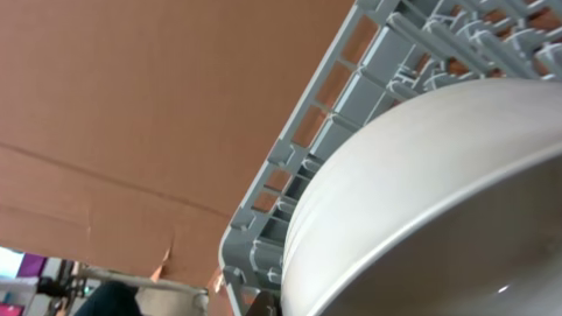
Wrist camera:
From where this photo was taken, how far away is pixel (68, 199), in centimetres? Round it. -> 50 cm.
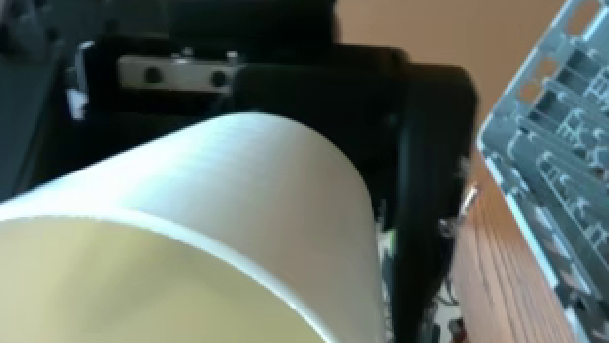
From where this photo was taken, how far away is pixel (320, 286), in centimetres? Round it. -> 8 cm.
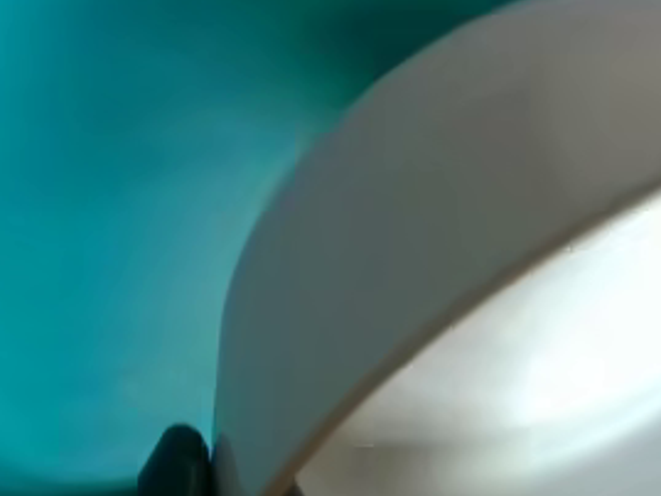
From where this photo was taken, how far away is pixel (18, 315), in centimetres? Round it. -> 20 cm.
